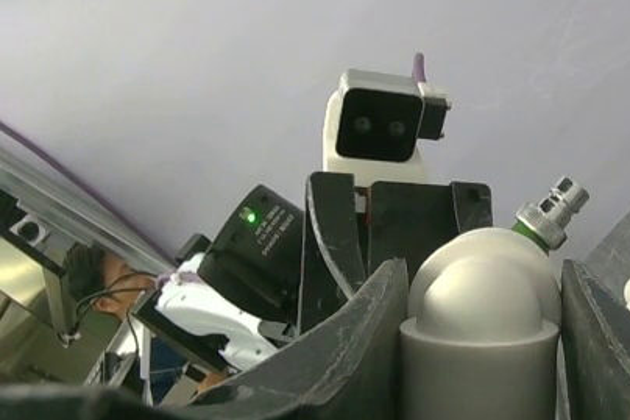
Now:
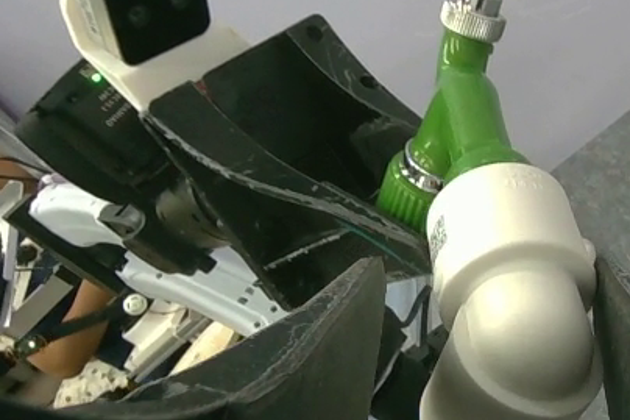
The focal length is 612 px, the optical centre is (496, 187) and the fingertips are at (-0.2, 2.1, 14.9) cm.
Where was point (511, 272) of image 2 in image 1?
[466, 259]
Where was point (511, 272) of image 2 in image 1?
[466, 259]
